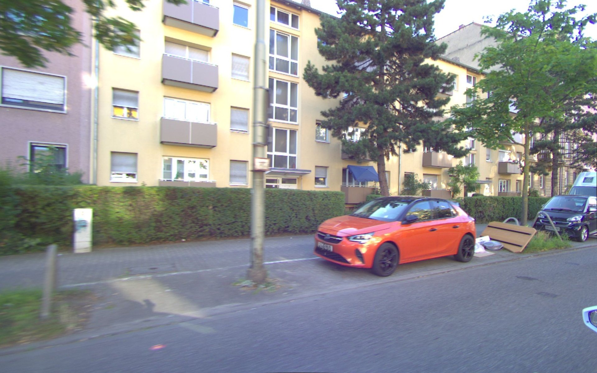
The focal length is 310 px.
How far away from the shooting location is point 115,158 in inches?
545

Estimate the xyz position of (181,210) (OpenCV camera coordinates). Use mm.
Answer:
(-3177, 566, 8167)

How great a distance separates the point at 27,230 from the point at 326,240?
720cm

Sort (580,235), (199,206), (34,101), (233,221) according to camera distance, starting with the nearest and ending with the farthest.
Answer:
(199,206) → (233,221) → (580,235) → (34,101)

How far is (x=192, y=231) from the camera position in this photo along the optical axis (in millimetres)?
9006

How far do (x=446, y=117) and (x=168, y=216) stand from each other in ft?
32.6

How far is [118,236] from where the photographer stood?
7.47 metres

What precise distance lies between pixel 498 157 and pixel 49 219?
34259mm

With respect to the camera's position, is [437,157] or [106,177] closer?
[106,177]

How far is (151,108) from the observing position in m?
14.4

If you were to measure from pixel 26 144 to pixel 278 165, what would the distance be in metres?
11.4

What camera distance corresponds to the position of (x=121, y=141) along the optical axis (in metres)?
13.8

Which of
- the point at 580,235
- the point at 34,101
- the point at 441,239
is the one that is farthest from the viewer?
the point at 34,101

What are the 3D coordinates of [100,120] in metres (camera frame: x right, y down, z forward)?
(-8.77, -2.87, 13.38)

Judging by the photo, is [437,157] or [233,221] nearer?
[233,221]

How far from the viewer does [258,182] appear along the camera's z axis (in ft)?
16.5

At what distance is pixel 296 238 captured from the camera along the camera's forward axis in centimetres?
901

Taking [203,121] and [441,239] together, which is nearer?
[441,239]

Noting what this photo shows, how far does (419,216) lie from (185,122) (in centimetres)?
1159

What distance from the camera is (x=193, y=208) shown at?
8250mm

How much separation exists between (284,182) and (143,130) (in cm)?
784

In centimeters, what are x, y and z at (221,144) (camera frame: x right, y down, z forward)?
(-415, -226, 1607)

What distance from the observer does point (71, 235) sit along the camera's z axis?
7685 mm
